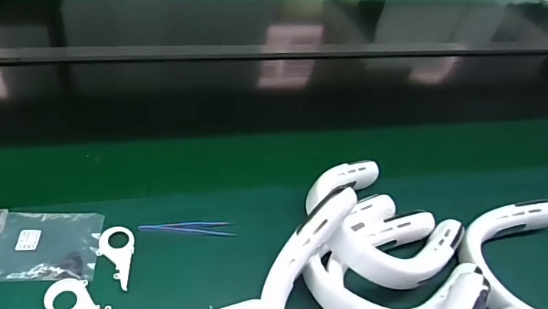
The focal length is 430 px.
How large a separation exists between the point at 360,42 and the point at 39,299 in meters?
2.148

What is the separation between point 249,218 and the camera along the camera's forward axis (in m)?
0.625

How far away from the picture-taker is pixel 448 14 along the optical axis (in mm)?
2178

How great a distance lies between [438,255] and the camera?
1.894 feet

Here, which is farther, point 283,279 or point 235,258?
point 235,258

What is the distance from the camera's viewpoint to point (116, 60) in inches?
52.43

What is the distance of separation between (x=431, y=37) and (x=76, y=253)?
7.177ft

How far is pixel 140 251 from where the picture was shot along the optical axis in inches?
21.97

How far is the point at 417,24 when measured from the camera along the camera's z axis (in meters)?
2.262

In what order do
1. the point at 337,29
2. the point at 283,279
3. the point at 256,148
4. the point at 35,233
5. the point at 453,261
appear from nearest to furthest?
the point at 283,279 < the point at 35,233 < the point at 453,261 < the point at 256,148 < the point at 337,29

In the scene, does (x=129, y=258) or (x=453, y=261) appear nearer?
(x=129, y=258)

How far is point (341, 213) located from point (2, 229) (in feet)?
1.452

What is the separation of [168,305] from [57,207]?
0.222 meters

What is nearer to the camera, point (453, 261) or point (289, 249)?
point (289, 249)

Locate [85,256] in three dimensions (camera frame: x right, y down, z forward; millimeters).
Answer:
(-248, 133, 538)

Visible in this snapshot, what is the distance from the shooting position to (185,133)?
5.511 feet

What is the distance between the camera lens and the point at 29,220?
1.834ft

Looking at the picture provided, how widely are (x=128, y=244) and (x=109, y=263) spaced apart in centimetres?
3.7

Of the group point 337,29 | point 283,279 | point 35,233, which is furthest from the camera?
point 337,29

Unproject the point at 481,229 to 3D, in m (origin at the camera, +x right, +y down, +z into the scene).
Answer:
(0.292, 0.107, 0.658)

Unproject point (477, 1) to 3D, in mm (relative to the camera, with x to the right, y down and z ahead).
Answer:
(908, -697, 2052)

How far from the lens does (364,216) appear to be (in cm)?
62.5

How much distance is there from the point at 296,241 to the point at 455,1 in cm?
195.3
